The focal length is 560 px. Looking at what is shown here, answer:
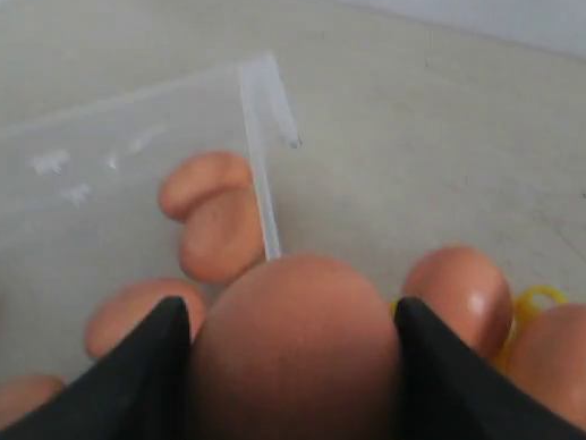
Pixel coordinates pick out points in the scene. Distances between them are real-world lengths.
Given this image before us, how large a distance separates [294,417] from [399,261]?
0.225 m

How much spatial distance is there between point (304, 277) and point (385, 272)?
0.678ft

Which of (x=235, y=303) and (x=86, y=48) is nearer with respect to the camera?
(x=235, y=303)

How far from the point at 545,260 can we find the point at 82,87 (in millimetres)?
456

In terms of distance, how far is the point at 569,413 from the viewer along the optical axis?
178 mm

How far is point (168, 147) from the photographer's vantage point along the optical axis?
402 millimetres

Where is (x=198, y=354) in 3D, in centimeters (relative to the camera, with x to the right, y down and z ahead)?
(-1.7, 2.4, 10.2)

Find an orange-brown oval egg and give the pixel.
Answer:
(291,405)

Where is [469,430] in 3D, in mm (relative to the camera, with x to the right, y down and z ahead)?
(24, 28, 76)

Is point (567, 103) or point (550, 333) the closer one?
point (550, 333)

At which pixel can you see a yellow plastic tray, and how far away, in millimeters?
(532, 301), 225 millimeters

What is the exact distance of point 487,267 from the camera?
214mm

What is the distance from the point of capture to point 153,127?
386 millimetres

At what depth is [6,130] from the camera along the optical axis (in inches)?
14.93

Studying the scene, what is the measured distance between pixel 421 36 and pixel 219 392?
0.435 metres

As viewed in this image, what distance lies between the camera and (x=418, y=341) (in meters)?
0.100

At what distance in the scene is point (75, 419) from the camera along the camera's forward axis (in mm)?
75

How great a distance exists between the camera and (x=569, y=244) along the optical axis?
0.950 feet

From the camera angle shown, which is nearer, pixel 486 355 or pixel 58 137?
pixel 486 355
